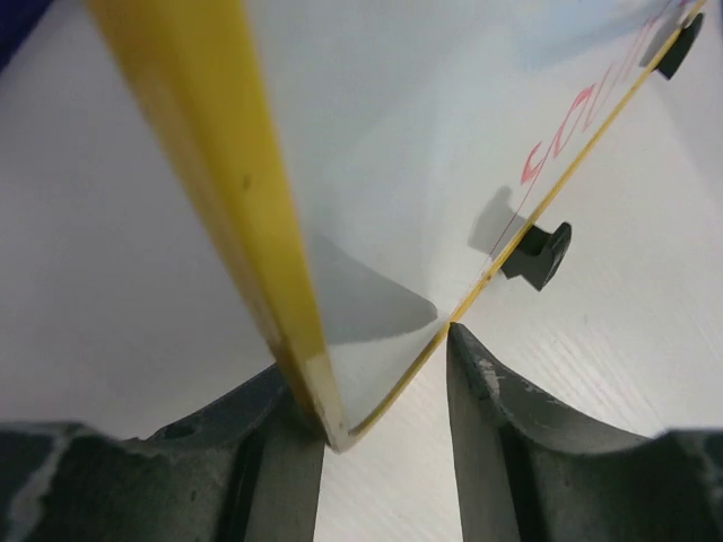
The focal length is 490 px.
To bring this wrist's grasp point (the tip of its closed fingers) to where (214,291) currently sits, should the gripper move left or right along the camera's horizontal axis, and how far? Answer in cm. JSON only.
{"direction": "left", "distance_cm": 5.3}

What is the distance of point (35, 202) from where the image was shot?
0.133 metres

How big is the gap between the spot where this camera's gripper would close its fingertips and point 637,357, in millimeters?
168

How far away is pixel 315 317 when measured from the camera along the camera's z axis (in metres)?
0.069

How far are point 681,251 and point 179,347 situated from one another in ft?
0.890

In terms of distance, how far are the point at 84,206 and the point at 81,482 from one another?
0.388ft

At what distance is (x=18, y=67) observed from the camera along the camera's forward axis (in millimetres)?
133

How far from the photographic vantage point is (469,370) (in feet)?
0.332

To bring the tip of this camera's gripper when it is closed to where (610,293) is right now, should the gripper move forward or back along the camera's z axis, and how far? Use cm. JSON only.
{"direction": "forward", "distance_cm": 8.8}

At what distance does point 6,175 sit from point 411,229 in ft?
0.358

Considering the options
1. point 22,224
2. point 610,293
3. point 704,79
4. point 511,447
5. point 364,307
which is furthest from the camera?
point 704,79

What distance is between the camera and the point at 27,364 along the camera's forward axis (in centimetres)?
12.9

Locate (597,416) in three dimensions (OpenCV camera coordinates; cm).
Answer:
(11.4, 7.0, 22.7)

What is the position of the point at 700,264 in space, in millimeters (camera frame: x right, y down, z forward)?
(204, -4, 278)

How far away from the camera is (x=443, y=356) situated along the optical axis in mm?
187

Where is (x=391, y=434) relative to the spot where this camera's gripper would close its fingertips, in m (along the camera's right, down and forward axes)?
(0.003, 0.040, 0.026)

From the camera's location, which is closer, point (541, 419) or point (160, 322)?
point (541, 419)

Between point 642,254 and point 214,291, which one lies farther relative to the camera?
point 642,254

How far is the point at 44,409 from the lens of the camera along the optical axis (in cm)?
13.0

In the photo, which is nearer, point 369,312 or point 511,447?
point 511,447

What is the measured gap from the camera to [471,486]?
0.090 meters

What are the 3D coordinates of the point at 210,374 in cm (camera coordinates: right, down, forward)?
(-4.5, 3.1, 14.9)

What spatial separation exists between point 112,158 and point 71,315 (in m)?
0.045

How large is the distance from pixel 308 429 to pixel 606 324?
0.187 meters

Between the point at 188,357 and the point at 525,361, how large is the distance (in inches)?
5.42

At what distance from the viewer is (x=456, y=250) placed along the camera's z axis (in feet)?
0.406

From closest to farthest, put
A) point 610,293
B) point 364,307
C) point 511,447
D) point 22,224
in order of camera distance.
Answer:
point 511,447
point 364,307
point 22,224
point 610,293
